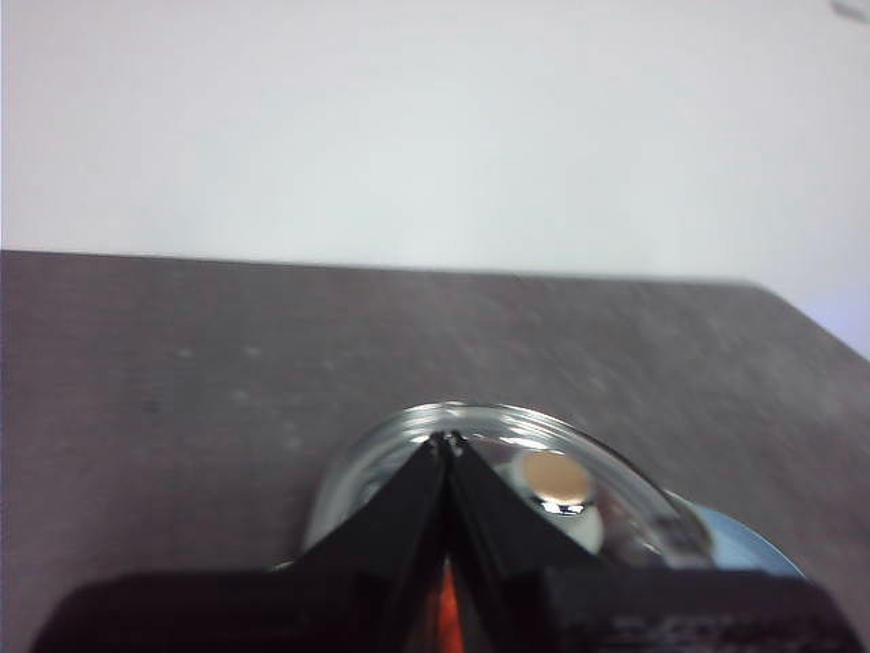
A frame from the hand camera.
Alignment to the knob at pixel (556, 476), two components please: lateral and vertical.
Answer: right by 5.7 cm and down by 11.0 cm
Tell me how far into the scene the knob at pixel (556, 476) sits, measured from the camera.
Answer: 31.5 cm
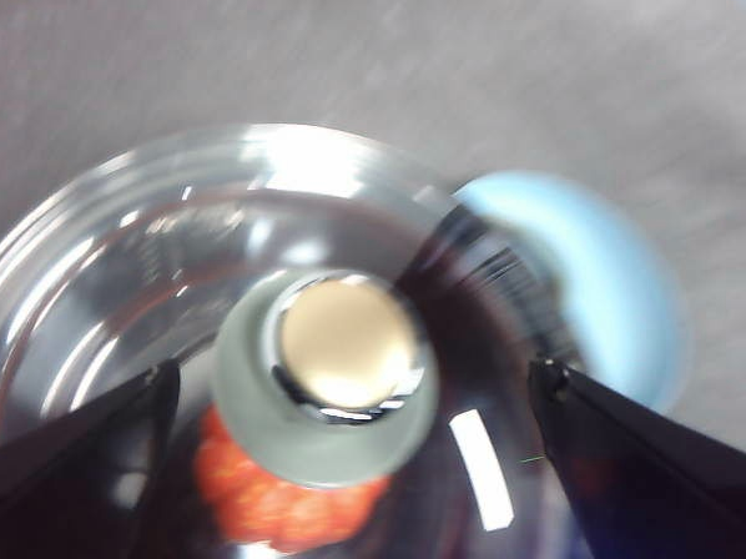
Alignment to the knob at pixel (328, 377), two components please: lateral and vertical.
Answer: left by 0.7 cm and down by 1.1 cm
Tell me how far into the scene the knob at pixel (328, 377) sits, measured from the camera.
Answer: 15.2 cm
